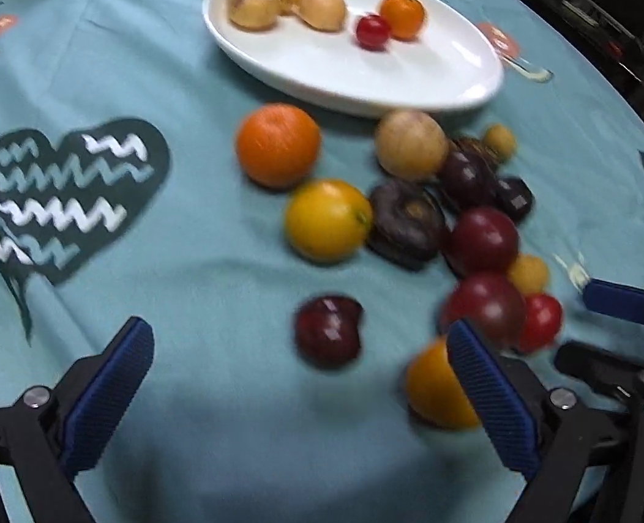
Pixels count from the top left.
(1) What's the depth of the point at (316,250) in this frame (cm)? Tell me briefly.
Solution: The point at (316,250) has a depth from the camera of 16.4 centimetres.
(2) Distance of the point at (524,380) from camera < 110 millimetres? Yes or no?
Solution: yes
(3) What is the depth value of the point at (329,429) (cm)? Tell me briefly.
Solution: The estimated depth of the point at (329,429) from the camera is 14.3 centimetres.
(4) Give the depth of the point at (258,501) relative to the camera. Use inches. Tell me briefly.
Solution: The estimated depth of the point at (258,501) from the camera is 4.8 inches.
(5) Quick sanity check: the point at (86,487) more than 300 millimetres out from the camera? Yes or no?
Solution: no
